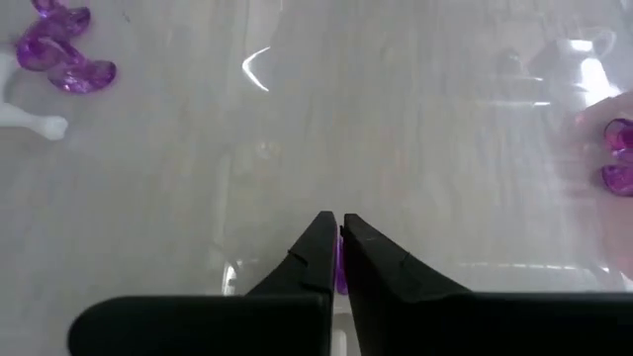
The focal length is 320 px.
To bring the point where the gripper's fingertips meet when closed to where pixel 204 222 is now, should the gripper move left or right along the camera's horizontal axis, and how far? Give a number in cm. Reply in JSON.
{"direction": "left", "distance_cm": 5.1}

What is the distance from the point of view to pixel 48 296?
0.103 metres

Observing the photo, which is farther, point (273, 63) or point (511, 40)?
point (511, 40)

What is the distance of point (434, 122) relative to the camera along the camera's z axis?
0.467 feet

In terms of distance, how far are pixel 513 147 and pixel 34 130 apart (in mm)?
196

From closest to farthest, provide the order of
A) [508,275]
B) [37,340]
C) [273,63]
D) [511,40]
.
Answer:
[37,340] < [508,275] < [273,63] < [511,40]

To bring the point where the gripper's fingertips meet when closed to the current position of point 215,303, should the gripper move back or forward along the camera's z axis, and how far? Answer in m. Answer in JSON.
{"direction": "back", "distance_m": 0.074}

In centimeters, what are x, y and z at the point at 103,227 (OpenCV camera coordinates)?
(-7.4, 1.8, 11.2)

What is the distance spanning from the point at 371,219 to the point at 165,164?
81mm

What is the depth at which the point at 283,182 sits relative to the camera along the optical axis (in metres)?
0.125

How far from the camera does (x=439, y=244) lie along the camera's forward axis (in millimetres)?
124

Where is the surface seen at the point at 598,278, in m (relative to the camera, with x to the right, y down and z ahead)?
(0.113, 0.041, 0.126)

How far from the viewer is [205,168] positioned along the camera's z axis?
0.406 feet

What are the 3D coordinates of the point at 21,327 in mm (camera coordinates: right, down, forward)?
(-91, 47, 100)

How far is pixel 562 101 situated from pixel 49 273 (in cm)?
22.4

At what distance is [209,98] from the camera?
0.440ft

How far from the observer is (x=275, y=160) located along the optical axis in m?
0.128

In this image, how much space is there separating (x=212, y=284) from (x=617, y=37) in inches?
9.41

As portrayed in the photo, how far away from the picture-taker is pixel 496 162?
13.9cm

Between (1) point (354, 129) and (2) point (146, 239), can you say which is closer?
(2) point (146, 239)

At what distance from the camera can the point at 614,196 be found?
5.52 inches

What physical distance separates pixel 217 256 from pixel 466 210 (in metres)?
0.098

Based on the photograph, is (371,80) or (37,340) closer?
(37,340)

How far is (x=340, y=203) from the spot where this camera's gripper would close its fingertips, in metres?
0.018

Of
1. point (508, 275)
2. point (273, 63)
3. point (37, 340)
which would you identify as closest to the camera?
point (37, 340)

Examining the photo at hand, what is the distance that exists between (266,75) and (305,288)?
10.5cm

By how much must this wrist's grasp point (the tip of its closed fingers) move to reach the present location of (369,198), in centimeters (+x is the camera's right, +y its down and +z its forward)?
(1.1, -1.0, 1.8)
